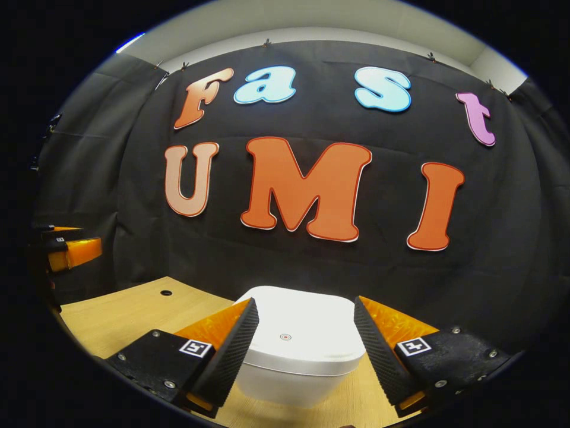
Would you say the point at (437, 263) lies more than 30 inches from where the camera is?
No.
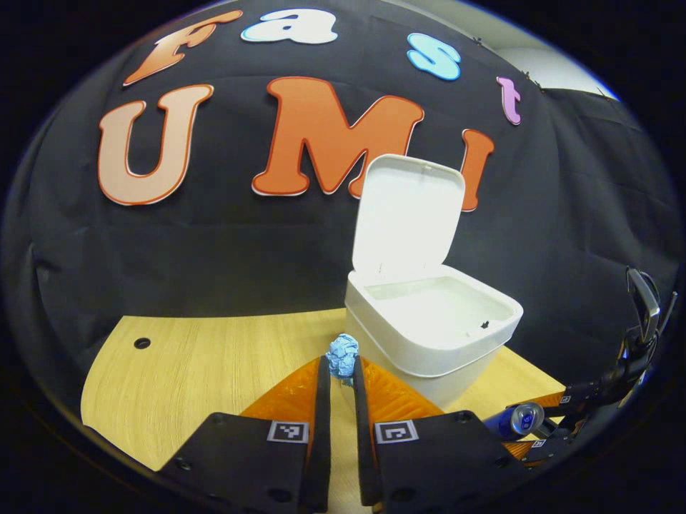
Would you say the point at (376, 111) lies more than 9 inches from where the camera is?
Yes.
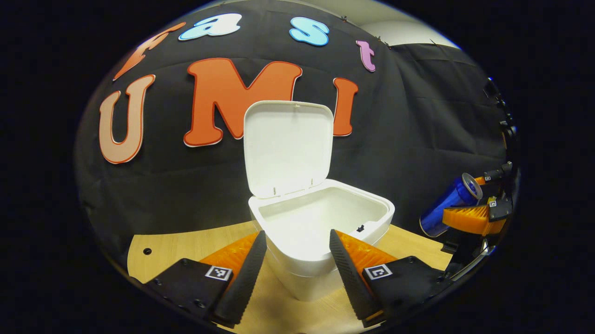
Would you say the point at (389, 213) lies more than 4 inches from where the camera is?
Yes.
